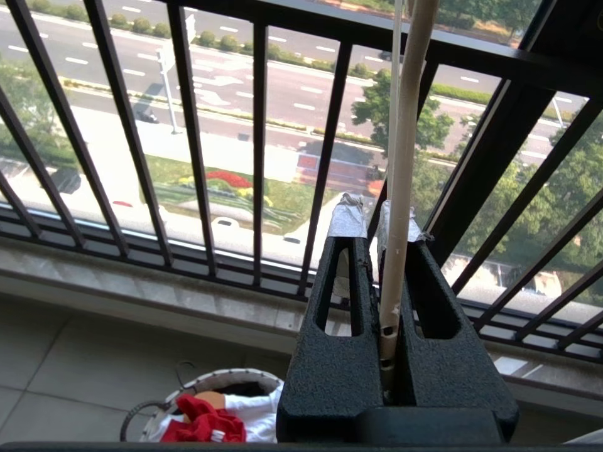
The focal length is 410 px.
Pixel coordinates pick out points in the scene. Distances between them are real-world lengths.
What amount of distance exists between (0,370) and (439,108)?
1425mm

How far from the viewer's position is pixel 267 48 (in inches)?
24.07

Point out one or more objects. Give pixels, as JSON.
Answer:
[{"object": "hanger", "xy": [401, 188]}]

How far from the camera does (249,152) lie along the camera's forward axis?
2.627 feet

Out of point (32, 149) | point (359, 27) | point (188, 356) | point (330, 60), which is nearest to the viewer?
point (359, 27)

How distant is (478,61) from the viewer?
509mm

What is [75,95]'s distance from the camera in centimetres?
78.1

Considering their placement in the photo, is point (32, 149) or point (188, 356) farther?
point (188, 356)

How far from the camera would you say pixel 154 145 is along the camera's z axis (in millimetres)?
842

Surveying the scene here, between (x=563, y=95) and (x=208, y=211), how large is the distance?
724mm

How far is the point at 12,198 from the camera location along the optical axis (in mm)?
1074

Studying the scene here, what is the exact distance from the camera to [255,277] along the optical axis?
1116mm

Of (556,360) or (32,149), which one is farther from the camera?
(556,360)

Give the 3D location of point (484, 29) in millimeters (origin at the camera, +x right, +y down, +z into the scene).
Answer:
(248, -266, 530)

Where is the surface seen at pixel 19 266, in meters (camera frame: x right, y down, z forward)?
(-0.768, 0.111, 1.181)

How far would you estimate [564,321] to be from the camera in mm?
1085

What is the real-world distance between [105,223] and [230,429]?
0.644 meters

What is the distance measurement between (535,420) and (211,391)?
3.371 ft
